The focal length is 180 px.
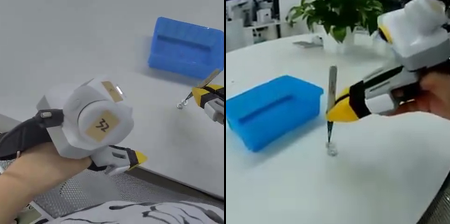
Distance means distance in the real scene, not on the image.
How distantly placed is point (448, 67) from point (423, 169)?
0.16 m

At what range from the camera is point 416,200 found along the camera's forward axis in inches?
8.10

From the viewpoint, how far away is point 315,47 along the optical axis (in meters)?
0.83

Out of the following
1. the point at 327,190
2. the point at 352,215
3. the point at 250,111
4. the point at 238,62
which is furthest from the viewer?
the point at 238,62

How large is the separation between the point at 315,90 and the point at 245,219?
10.10 inches

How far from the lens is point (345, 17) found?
611 millimetres

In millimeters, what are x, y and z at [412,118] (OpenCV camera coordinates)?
(165, 8, 371)

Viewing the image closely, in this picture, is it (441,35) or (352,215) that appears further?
(352,215)

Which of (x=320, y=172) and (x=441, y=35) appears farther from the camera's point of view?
(x=320, y=172)

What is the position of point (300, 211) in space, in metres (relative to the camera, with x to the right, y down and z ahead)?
(-0.044, 0.119, 0.185)

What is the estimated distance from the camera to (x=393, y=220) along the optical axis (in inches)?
7.13

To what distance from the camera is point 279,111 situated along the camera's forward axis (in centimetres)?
35.3

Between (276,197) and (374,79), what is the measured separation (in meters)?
0.20

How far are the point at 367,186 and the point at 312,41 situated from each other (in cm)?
87.3

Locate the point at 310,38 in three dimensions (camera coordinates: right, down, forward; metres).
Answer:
(-0.161, -0.467, 1.038)

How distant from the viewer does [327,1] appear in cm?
60.1

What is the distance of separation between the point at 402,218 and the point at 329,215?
94mm

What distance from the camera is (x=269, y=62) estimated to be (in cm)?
64.4

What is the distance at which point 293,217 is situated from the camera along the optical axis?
17.6 cm

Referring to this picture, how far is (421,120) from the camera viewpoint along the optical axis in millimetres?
367

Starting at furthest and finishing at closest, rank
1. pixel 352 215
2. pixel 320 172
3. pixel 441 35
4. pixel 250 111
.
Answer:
pixel 250 111 → pixel 320 172 → pixel 352 215 → pixel 441 35

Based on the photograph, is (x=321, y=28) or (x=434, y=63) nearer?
(x=434, y=63)

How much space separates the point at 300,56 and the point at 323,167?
1.867ft
